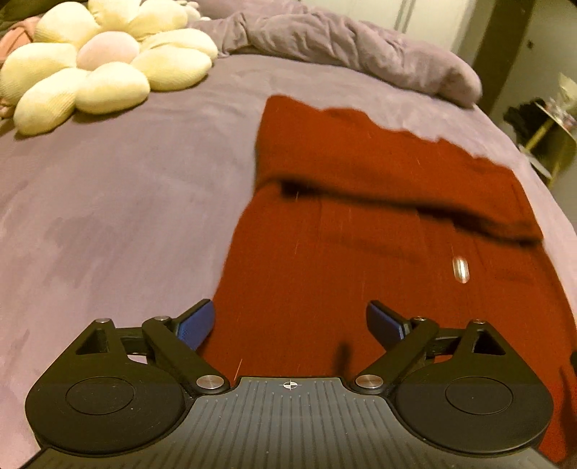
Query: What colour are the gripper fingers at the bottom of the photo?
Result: Black with blue tips
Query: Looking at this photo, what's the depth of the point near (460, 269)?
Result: 0.231m
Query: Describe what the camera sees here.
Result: A rust-red garment is laid on a bed with a plain, pale greyish-mauve cover, and its top part is folded over. A petal-shaped cushion sits in the upper left corner, and bunched fabric lies along the far edge of the bed. Two black gripper fingers reach in at the bottom of the view.
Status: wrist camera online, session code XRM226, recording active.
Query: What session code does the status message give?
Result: XRM226
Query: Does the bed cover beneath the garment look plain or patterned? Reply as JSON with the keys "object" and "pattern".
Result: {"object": "bed cover", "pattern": "plain"}
